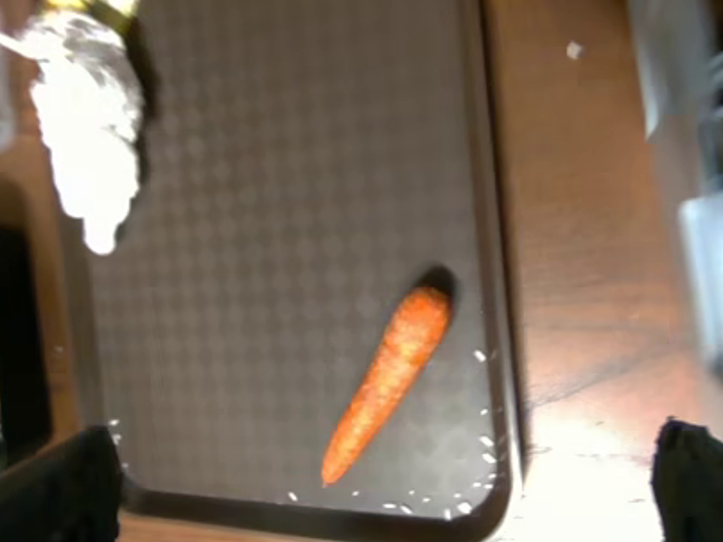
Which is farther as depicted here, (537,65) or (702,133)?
(537,65)

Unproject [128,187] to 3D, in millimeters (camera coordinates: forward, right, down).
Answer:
(376, -150, -54)

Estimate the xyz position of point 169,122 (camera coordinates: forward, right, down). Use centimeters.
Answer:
(37.3, -12.2, -9.5)

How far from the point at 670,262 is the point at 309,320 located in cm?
19.2

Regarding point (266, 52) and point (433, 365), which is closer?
point (433, 365)

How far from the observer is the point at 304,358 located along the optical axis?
1.134 ft

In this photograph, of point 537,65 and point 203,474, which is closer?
point 537,65

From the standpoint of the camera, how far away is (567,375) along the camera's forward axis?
0.29 m

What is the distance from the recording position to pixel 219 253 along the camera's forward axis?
0.36 meters

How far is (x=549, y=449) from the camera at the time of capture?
11.51 inches

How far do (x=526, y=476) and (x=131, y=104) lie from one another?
312mm

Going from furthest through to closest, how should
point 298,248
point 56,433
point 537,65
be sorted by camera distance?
point 56,433, point 298,248, point 537,65

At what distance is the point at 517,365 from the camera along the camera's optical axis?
0.29m

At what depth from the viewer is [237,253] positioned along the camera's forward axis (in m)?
0.36

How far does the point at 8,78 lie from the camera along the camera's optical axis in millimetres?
425

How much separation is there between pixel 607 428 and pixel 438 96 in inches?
7.35

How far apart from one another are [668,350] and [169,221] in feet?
0.97

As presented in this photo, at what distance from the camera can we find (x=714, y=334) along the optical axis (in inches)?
7.26

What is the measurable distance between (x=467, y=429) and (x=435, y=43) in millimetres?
203

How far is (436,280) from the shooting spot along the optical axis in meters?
0.31

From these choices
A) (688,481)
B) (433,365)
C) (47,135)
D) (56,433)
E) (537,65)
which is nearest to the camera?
(688,481)

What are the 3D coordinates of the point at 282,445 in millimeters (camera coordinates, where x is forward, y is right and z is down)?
(356, -48, 106)

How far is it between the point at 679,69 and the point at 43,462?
234 millimetres
